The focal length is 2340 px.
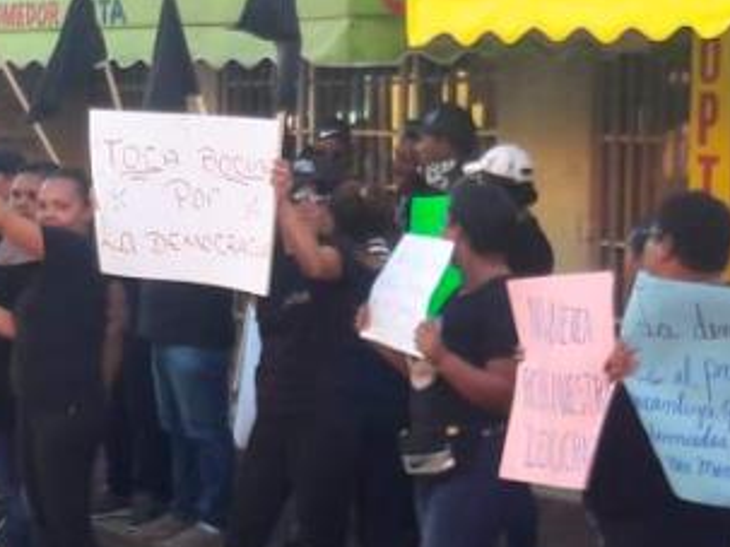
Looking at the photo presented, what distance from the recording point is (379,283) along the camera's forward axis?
272 inches

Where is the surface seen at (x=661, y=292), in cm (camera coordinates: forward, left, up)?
(557, -69, -5)

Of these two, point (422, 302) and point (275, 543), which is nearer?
point (422, 302)

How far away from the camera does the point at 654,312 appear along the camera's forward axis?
5611 millimetres

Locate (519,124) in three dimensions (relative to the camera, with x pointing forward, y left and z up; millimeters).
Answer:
(11551, -745, 726)

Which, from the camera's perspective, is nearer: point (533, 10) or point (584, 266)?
point (533, 10)

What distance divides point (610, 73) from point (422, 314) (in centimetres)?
472

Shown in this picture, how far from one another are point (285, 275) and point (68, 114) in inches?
320

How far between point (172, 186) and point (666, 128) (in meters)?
3.82

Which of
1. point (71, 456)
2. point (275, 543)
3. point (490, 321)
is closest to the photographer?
point (490, 321)

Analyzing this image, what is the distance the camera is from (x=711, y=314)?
549cm

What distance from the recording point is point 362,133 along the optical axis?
12541mm

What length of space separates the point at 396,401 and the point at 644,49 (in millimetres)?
3836

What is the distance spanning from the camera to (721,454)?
5492 mm

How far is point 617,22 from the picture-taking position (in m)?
8.23

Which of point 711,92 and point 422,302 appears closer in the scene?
point 422,302

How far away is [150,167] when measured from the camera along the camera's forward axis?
303 inches

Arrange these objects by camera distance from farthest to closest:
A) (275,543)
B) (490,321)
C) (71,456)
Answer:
(275,543)
(71,456)
(490,321)

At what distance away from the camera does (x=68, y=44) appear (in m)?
9.08

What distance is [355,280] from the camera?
7.27 meters

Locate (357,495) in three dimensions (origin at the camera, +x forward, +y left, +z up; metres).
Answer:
(7.68, 0.02, -0.73)

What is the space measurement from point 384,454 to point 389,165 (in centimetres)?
500

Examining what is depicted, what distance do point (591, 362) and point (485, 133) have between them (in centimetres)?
581
